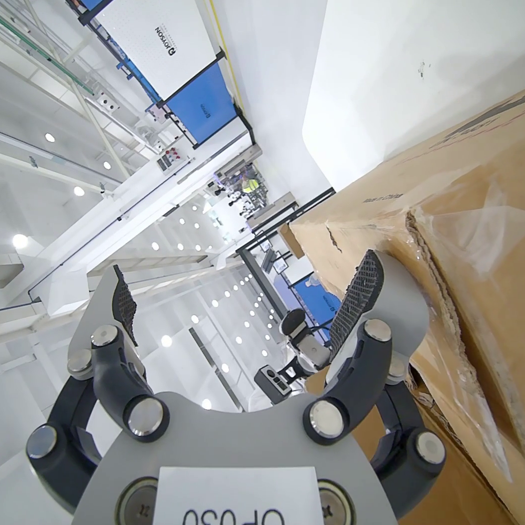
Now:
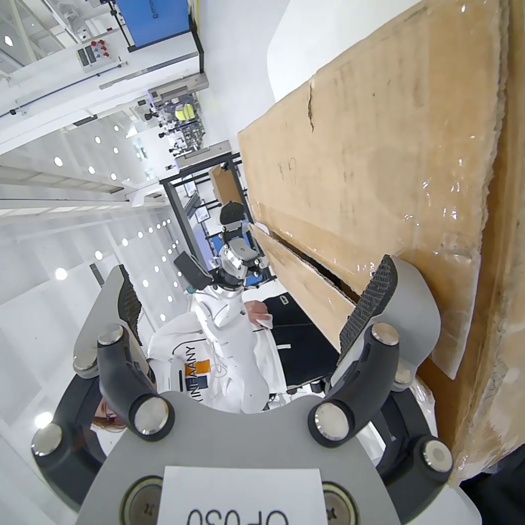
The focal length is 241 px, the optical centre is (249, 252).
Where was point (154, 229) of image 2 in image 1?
[238, 286]
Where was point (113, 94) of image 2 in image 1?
[188, 185]
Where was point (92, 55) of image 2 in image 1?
[167, 161]
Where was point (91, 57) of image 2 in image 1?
[167, 162]
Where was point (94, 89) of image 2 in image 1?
[174, 185]
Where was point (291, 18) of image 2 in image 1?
[313, 109]
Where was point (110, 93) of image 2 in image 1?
[186, 185]
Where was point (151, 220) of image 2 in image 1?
[234, 278]
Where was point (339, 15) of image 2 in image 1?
[352, 103]
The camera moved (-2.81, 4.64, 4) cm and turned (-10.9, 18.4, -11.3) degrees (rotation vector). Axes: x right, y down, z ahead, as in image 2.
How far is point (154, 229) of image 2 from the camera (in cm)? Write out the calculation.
Match in image 1: (238, 286)
Lens distortion: small
With the camera's turn undone = (238, 286) rotated by (10.9, -18.4, 11.3) degrees = (155, 230)
Parallax in x = 155 - 154 = 1 px, too small to triangulate
Estimated depth ≈ 666.4 cm
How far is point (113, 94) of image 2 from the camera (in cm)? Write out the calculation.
Match in image 1: (188, 185)
Lens distortion: small
With the camera's turn undone = (188, 185) rotated by (10.9, -18.4, 11.3) degrees = (109, 95)
Parallax in x = 109 - 113 = -4 px, too small to triangulate
Estimated depth ≈ 360.1 cm
